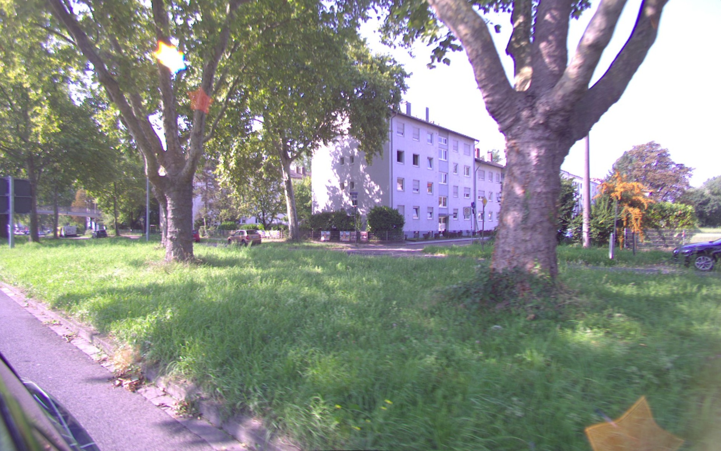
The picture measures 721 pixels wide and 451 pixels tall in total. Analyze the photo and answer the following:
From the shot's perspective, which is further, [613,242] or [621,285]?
[613,242]

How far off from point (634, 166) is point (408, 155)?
40695 millimetres

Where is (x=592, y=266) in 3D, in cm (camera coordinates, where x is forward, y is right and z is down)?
(1535, 974, 167)

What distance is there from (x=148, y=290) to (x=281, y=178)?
3234cm

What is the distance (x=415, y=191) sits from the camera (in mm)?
40402

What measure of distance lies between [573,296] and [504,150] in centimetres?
199

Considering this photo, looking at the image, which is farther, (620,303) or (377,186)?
(377,186)

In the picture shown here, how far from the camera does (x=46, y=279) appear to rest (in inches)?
420

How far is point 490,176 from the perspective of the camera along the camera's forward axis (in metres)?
54.0

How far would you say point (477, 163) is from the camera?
5084 cm

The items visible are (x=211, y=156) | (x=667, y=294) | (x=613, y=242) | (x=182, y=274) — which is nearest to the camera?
(x=667, y=294)

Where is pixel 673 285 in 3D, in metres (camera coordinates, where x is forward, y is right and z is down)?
(7.09, 6.02, 1.12)

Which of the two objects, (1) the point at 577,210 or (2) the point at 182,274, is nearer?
(2) the point at 182,274

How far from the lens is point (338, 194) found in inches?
1655

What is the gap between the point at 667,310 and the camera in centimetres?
479

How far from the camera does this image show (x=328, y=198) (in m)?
43.3

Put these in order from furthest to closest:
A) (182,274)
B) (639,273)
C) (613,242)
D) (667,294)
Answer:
(613,242) → (182,274) → (639,273) → (667,294)

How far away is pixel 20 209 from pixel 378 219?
82.6ft

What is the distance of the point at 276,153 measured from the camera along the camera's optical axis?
1542 inches

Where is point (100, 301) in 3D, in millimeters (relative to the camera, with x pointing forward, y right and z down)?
(7142, -4842, 1427)

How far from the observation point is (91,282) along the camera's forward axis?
32.6 feet

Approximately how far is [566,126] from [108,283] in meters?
10.1

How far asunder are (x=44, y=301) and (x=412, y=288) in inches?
306
